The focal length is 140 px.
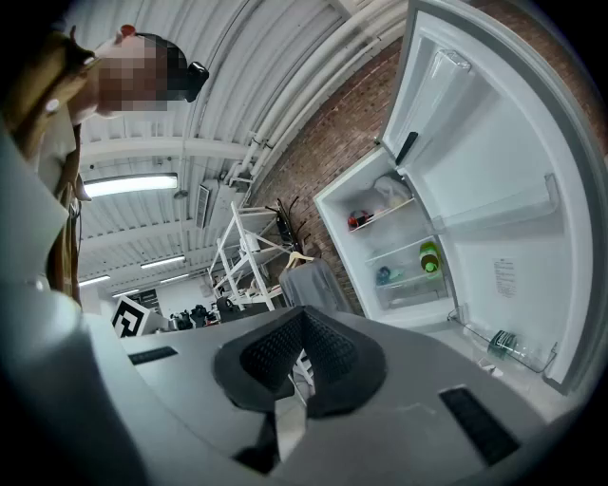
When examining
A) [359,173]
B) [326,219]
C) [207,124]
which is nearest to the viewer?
[359,173]

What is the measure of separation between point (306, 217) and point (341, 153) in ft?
2.50

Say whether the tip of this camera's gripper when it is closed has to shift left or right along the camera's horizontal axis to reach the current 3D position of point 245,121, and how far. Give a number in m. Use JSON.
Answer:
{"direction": "left", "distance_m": 0.687}

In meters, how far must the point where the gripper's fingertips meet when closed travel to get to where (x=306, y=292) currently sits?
0.99

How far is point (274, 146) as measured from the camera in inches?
57.44

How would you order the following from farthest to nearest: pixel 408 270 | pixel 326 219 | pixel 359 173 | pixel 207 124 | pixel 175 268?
pixel 175 268 → pixel 207 124 → pixel 408 270 → pixel 326 219 → pixel 359 173

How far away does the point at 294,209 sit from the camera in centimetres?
170.3

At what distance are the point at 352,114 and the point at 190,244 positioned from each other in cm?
473.1

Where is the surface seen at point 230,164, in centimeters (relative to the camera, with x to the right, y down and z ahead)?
(-112.7, -116.5, 190.0)

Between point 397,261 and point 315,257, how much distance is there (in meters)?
0.59

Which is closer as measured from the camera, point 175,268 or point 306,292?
point 306,292

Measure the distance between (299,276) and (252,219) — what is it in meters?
0.94

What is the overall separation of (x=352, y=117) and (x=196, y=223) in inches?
126.01

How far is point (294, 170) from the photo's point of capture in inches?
62.81

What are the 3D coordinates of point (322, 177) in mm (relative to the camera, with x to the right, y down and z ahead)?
(184, -632, 1365)

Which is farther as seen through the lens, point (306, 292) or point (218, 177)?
point (218, 177)

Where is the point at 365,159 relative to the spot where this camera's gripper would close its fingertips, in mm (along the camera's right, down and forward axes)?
(276, -410, 448)

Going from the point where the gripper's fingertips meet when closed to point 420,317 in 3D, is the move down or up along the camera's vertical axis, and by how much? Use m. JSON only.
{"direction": "down", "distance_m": 0.308}

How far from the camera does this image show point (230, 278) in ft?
6.35

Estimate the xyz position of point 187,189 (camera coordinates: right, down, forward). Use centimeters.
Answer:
(-190.7, -84.3, 189.2)

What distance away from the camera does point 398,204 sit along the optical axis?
0.71 metres

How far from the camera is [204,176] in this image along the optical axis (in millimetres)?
1852

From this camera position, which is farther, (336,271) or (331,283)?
(336,271)

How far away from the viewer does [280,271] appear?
2117 mm

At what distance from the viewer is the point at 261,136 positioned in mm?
1269

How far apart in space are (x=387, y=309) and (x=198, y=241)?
461.6 cm

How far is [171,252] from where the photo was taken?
327.4 cm
